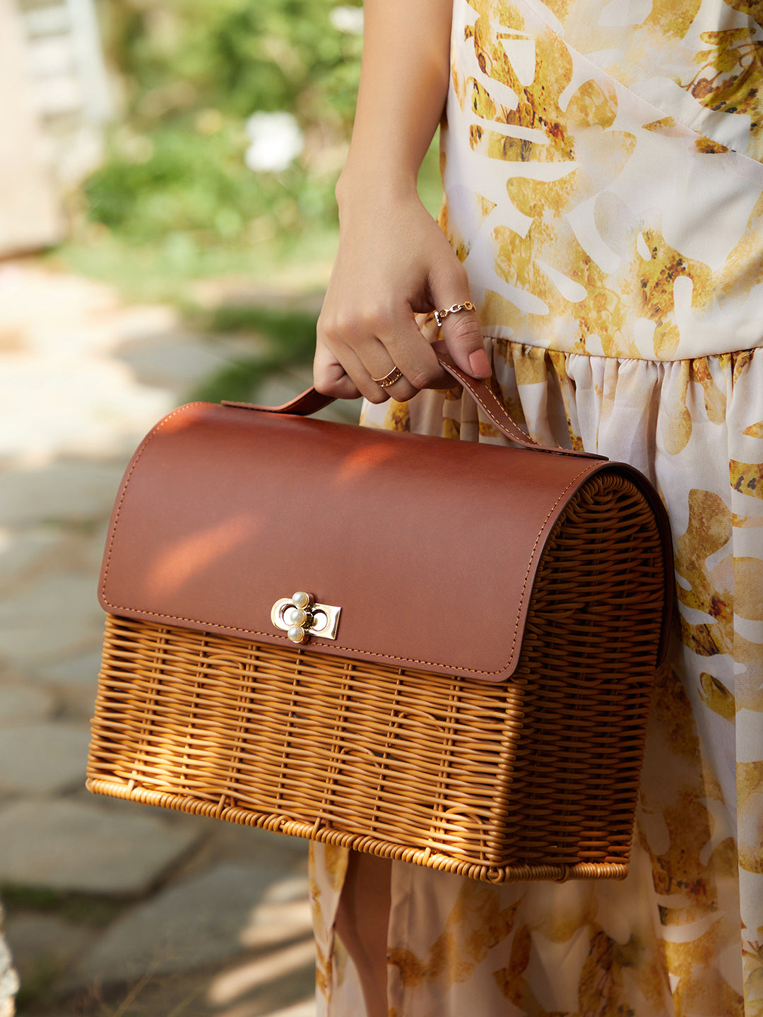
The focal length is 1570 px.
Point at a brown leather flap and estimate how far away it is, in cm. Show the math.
Pixel: (335, 533)
Edge pixels: (112, 517), (539, 554)
Size in the image = √((539 − 112)² + (554 − 517)²) = 429 px
Real size ≈ 22.7 cm
Depth = focal length × real size ÷ size in the image = 1570 × 22.7 ÷ 429 = 83.1 cm
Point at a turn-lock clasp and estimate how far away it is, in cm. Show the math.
Pixel: (305, 617)
Edge pixels: (270, 611), (338, 623)
Size in the image = √((338 − 270)² + (623 − 611)²) = 69 px
Real size ≈ 3.6 cm
Depth = focal length × real size ÷ size in the image = 1570 × 3.6 ÷ 69 = 81.9 cm
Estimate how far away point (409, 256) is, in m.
0.83
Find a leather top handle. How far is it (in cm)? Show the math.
Pixel: (461, 376)
Edge pixels: (223, 401), (605, 455)
Size in the image = √((605 − 223)² + (455 − 401)²) = 386 px
Real size ≈ 20.3 cm
Depth = focal length × real size ÷ size in the image = 1570 × 20.3 ÷ 386 = 82.6 cm
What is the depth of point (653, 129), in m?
0.76
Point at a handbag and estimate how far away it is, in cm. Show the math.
Pixel: (385, 637)
Edge pixels: (99, 580), (649, 693)
Size in the image = √((649 − 99)² + (693 − 580)²) = 561 px
Real size ≈ 29.3 cm
Depth = focal length × real size ÷ size in the image = 1570 × 29.3 ÷ 561 = 82.0 cm
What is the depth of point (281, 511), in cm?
83.9
